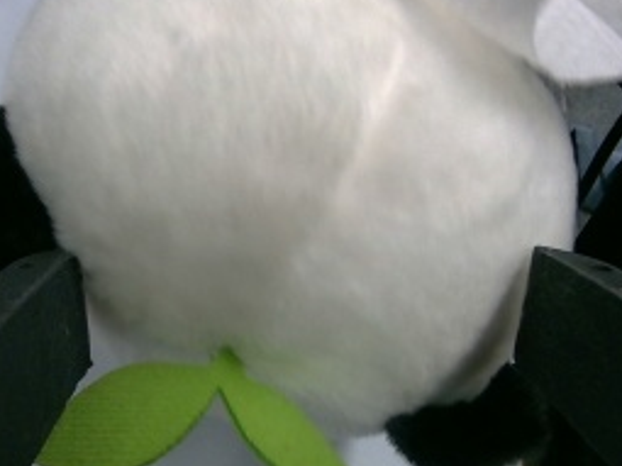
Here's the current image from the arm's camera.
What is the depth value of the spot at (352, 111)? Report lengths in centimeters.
Estimated at 8.9 cm.

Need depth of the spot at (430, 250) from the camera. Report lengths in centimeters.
Looks like 10.0 cm.

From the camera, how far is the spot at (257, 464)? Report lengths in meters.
Roughly 0.179 m from the viewpoint.

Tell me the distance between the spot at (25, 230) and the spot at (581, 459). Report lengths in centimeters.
They're about 31.0 cm apart.

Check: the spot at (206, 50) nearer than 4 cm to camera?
no

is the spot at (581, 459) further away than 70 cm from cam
no

